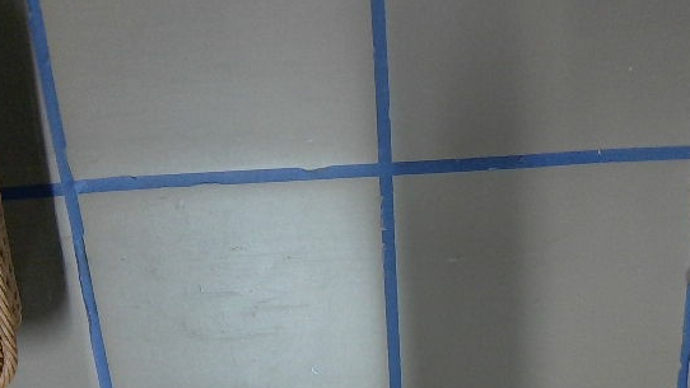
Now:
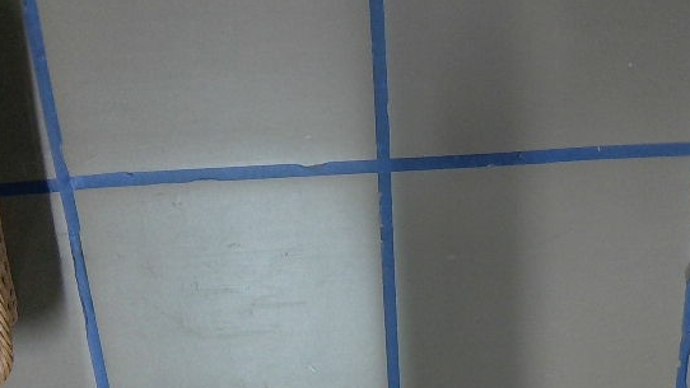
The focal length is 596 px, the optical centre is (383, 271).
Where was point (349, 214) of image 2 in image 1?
[351, 217]
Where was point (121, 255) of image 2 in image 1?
[124, 258]
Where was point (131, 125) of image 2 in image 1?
[135, 129]
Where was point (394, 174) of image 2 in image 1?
[395, 178]
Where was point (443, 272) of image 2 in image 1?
[444, 275]
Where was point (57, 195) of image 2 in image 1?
[62, 199]
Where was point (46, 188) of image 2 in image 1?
[50, 192]
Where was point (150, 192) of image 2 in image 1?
[154, 196]
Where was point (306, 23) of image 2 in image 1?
[308, 28]
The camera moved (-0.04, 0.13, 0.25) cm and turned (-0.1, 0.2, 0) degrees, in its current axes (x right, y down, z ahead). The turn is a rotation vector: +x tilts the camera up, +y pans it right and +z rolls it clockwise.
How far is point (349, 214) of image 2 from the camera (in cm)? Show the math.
Match in image 1: (351, 217)
Lens distortion: small
Without the rotation = (351, 217) rotated by (0.1, -0.2, 0) degrees = (349, 216)
Disparity in y = 216 - 214 = 2 px, too small to triangulate
Depth by eye ≈ 45.3 cm
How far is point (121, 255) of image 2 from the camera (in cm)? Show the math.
Match in image 1: (124, 258)
Lens distortion: small
Without the rotation = (124, 258) rotated by (0.1, -0.2, 0) degrees = (122, 257)
Disparity in y = 257 - 255 = 2 px, too small to triangulate
Depth by eye ≈ 45.9 cm
